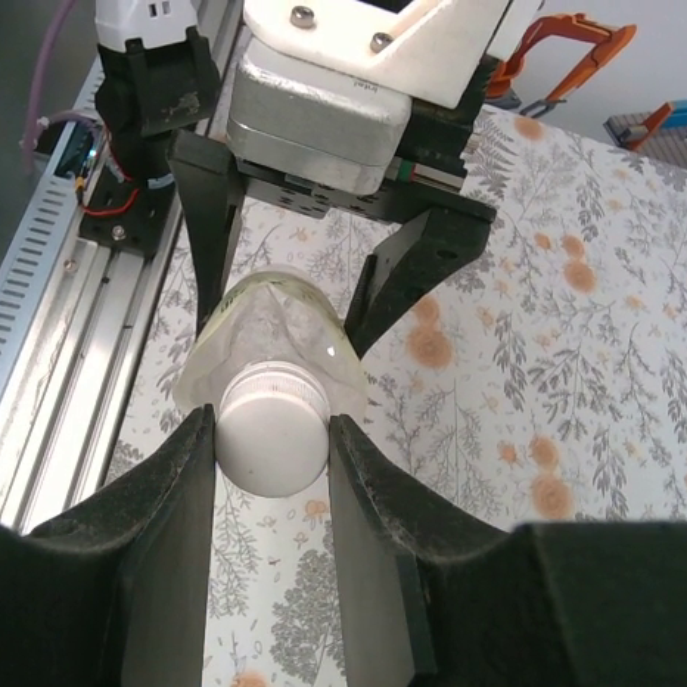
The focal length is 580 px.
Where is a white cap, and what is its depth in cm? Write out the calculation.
Location: (273, 409)
Edge pixels: (272, 361), (272, 496)
Size in pixels = 496 − 361 = 135 px
True size ≈ 3.4 cm
Distance = focal length × true size / size in pixels = 580 × 3.4 / 135 = 14.6 cm
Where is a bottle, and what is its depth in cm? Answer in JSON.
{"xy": [276, 367], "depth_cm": 15.4}
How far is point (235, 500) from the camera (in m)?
0.453
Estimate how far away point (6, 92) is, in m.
0.566
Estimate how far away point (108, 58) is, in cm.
42.8
